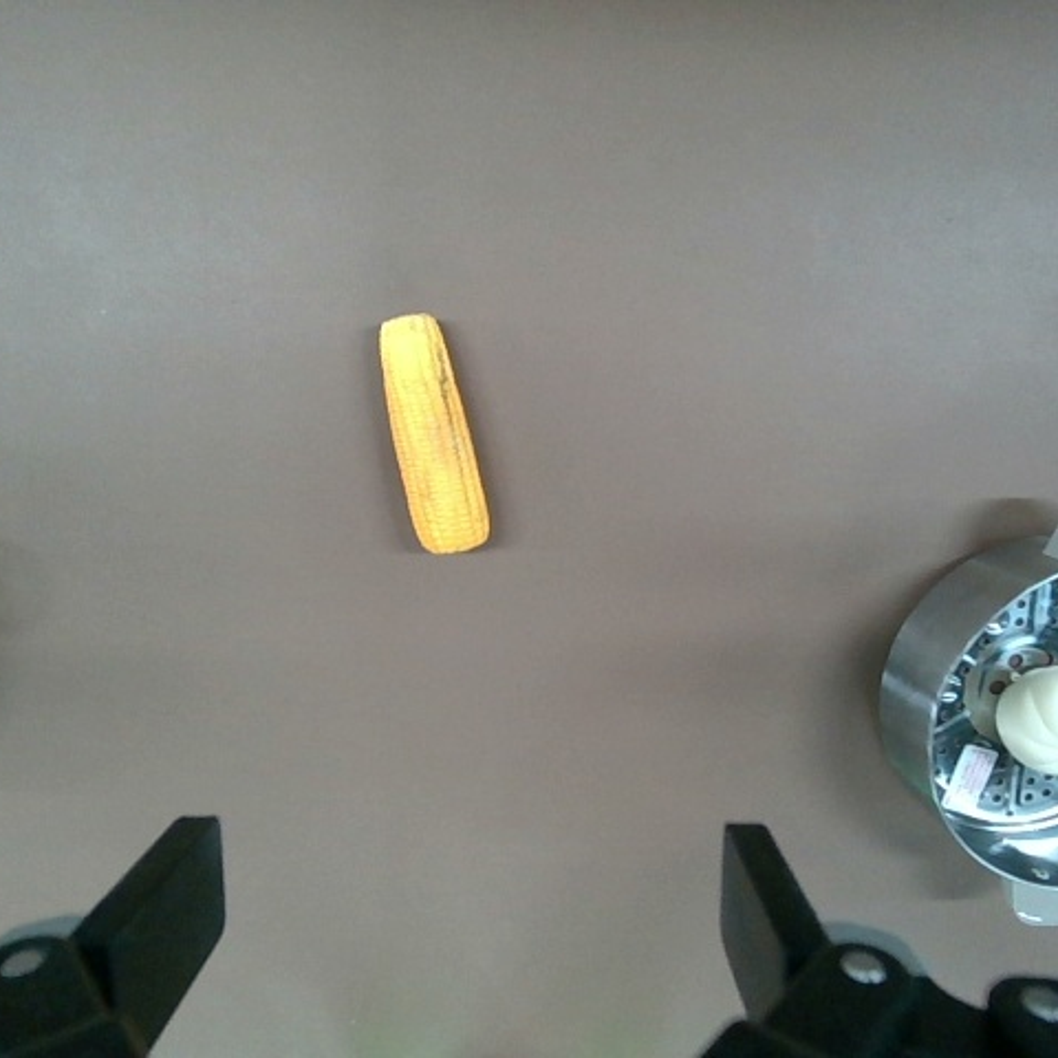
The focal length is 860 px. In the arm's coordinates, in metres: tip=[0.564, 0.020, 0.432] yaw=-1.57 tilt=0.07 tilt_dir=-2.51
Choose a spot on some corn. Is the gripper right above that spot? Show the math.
Corn: pixel (430, 430)
Spot straight below the gripper: (487, 517)
Offset right in the picture ≈ -0.034 m
Offset up in the picture ≈ 0.057 m
Picture right, in the arm's axes = (cos(yaw), sin(yaw)) = (cos(-1.57), sin(-1.57)) = (0.001, -1.000)
Picture up, in the arm's axes = (-sin(yaw), cos(yaw)) = (1.000, 0.001)
Move = offset right × picture right + offset up × picture up = -0.034 × (0.001, -1.000) + 0.057 × (1.000, 0.001) = (0.057, 0.034) m
Goal = tip + move = (0.564, 0.020) + (0.057, 0.034) = (0.621, 0.054) m
Length of the move = √(0.057² + 0.034²) = 0.066 m
Lined up (within 0.02 m)? 0.066 ≥ 0.02, so no
